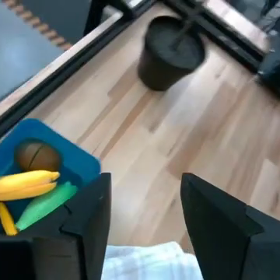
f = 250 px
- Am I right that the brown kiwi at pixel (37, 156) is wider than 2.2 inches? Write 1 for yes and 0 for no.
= 0
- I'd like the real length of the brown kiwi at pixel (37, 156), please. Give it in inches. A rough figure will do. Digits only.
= 2
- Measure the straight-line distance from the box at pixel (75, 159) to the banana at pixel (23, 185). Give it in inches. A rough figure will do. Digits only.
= 3
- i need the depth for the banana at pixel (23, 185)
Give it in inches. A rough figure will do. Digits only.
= 12
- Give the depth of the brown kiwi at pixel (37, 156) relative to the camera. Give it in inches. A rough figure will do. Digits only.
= 13
